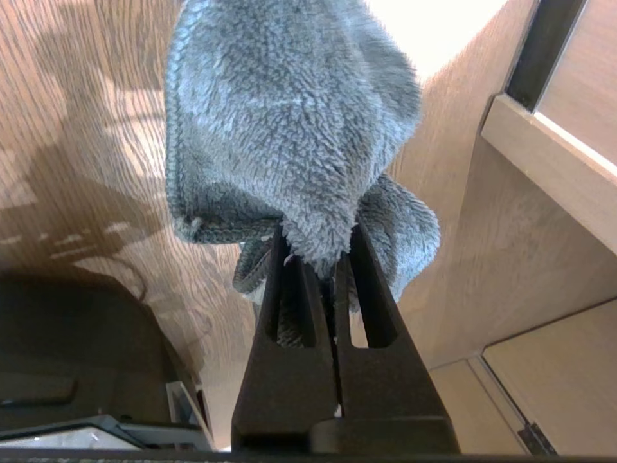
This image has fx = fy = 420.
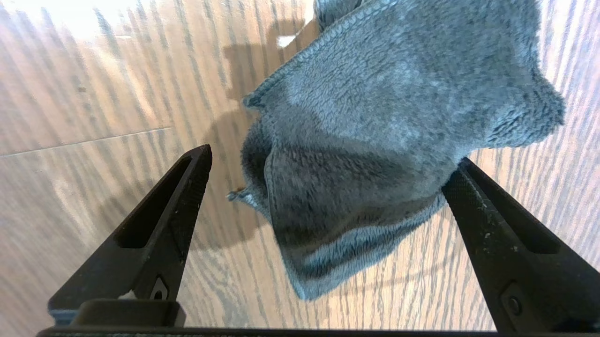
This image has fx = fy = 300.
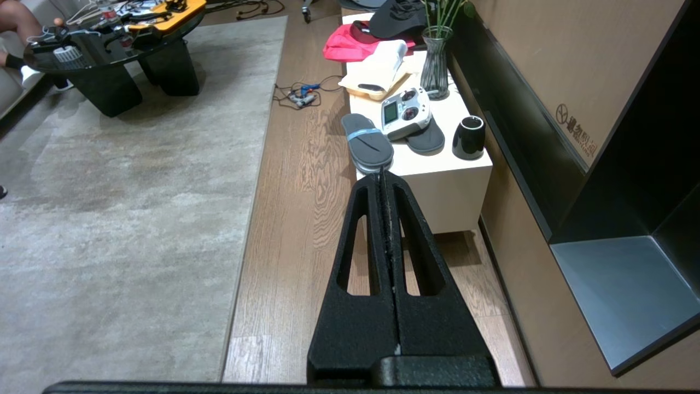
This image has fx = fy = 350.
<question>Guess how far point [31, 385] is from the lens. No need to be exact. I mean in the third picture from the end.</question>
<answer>31 cm.</answer>
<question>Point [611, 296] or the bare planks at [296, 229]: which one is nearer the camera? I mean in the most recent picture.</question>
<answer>Point [611, 296] is nearer the lens.</answer>
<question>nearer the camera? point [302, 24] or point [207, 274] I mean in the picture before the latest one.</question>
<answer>Point [302, 24] is in front.</answer>
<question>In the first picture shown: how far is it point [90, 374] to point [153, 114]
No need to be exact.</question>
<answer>Estimated: 25 cm.</answer>
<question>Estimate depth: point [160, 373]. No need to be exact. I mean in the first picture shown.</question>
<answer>About 46 cm.</answer>
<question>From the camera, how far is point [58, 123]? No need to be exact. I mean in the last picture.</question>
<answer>It's 210 cm away.</answer>
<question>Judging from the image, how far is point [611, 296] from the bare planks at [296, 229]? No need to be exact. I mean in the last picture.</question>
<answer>102 cm or so.</answer>
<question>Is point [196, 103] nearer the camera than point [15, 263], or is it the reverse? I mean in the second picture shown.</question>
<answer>Point [196, 103] is nearer.</answer>
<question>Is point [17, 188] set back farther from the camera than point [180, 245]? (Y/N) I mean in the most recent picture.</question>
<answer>Y.</answer>
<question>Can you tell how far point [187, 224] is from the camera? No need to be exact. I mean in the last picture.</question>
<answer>It's about 146 cm away.</answer>
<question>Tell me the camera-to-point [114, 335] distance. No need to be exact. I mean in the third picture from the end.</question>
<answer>It's about 45 cm away.</answer>
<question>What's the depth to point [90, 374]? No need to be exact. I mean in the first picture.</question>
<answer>36 cm.</answer>
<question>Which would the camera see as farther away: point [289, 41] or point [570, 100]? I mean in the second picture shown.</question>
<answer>Point [570, 100] is the more distant one.</answer>
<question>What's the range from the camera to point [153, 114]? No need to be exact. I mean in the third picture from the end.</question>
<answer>Somewhere near 40 cm.</answer>
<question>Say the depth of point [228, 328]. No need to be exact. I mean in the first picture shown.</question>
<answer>It's about 68 cm away.</answer>
